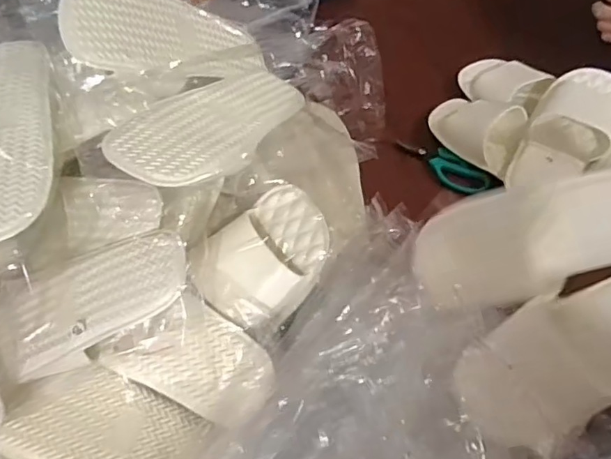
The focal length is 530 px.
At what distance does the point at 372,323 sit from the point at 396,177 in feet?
0.85

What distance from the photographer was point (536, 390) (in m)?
0.41

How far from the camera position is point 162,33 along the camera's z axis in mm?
525

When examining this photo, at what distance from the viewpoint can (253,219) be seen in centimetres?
55.0

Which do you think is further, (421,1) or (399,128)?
(421,1)

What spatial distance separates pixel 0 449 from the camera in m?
0.46

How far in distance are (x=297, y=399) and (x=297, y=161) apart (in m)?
0.28

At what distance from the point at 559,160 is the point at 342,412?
1.412 feet

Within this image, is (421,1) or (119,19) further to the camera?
(421,1)

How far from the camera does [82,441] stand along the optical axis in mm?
479

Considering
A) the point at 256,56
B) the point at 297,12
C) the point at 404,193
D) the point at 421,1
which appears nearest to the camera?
the point at 256,56

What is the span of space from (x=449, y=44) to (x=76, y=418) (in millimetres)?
780

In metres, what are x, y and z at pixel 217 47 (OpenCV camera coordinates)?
(-0.096, -0.197, 0.583)

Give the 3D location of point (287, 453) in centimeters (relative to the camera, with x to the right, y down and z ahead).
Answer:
(-1.7, 20.5, 48.0)

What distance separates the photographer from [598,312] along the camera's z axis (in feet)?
1.47

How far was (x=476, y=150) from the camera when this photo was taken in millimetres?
696

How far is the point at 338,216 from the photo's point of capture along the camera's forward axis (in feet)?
2.18

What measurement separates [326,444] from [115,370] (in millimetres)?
218

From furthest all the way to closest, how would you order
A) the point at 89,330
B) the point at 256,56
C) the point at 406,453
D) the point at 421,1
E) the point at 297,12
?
the point at 421,1 → the point at 297,12 → the point at 256,56 → the point at 406,453 → the point at 89,330

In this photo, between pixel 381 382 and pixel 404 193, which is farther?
pixel 404 193

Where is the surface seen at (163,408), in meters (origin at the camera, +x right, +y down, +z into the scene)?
(-0.140, 0.176, 0.519)

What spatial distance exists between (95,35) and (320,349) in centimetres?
35.2

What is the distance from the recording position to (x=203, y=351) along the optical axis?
50.6 cm
